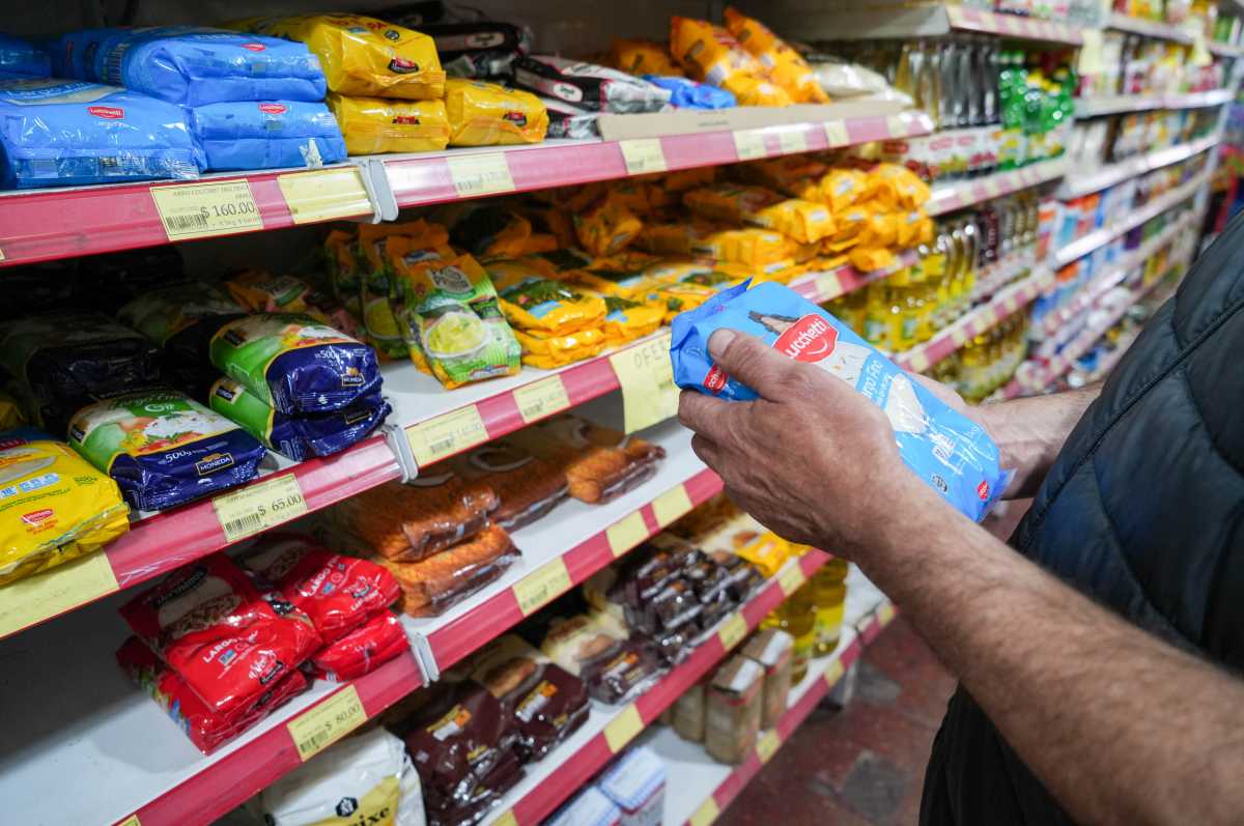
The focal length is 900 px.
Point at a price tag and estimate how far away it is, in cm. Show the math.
Position in the image: (206, 209)
Opposite edges: (156, 209), (257, 208)
Span in pixels = sqrt((257 - 156)**2 + (209 - 208)**2) = 101 px
Real span ~ 6.5 cm
Distance from the camera = focal length * real span / span in pixels = 900 * 6.5 / 101 = 57.9 cm
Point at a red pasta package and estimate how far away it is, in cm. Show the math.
Position in the image: (220, 631)
Opposite edges: (133, 598), (298, 663)
Span in pixels = sqrt((298 - 133)**2 + (663 - 598)**2) = 177 px
Real span ~ 13.9 cm
Distance from the camera = focal length * real span / span in pixels = 900 * 13.9 / 177 = 70.7 cm
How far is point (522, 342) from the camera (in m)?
0.872
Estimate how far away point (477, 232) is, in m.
1.062
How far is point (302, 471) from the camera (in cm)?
67.5
